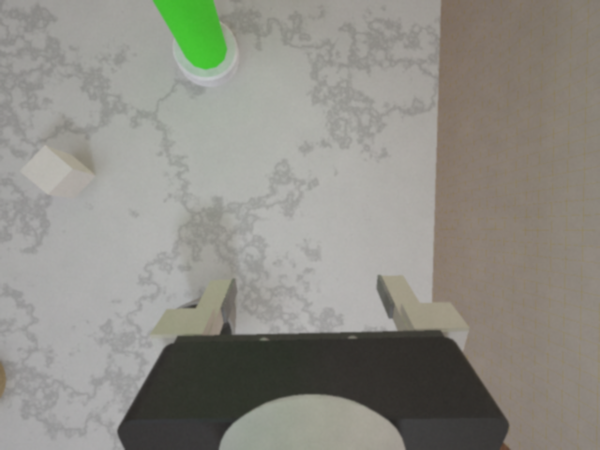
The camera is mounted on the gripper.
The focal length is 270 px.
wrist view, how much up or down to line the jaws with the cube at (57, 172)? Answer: Up 1.8 centimeters.
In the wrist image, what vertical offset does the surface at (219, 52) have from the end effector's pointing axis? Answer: Up 16.1 centimeters.
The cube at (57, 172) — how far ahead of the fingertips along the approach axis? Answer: 20.4 centimeters.
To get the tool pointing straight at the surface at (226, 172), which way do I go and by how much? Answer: Left 11.4 centimeters, then up 0.6 centimeters.
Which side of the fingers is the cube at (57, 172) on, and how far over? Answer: Left 30.9 centimeters.
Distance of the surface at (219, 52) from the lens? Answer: 35.6 centimeters.
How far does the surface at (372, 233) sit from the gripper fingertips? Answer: 28.3 centimeters.
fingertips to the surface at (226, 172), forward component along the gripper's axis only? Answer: 26.6 centimeters.
